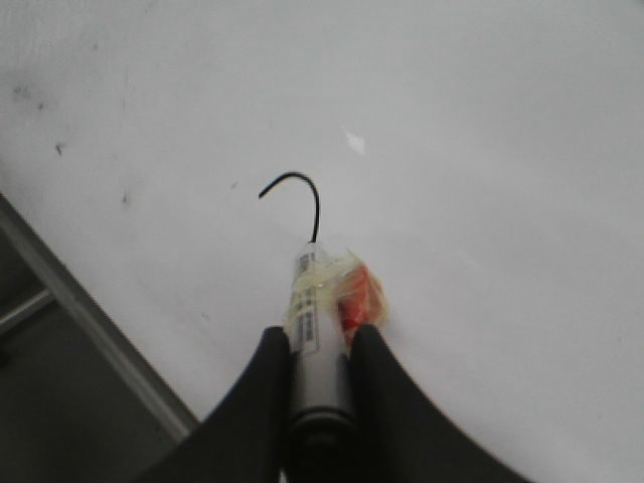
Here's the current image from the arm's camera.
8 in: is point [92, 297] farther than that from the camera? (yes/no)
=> Yes
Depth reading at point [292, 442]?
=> 3.3 in
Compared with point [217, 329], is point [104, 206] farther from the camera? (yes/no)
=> Yes
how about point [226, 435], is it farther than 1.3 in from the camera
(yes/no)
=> Yes
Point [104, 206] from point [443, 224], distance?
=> 7.9 in
